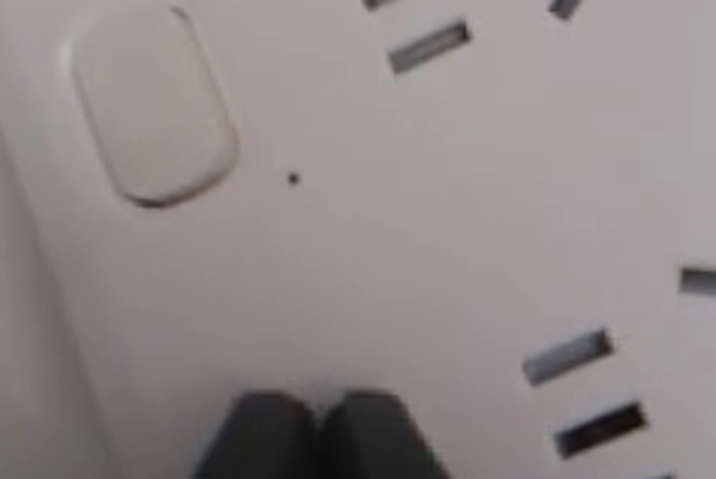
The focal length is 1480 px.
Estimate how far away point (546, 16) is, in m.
0.12
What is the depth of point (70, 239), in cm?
13.4
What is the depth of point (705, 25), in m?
0.12
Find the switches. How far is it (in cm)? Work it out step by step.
Position in the image: (157, 103)
Opposite edges: (115, 12), (189, 197)
Apparent size = sqrt((189 - 115)^2 + (197 - 12)^2) = 199 px
Physical size ≈ 1.8 cm
Distance = focal length * physical size / apparent size = 1480 * 1.8 / 199 = 13.4 cm
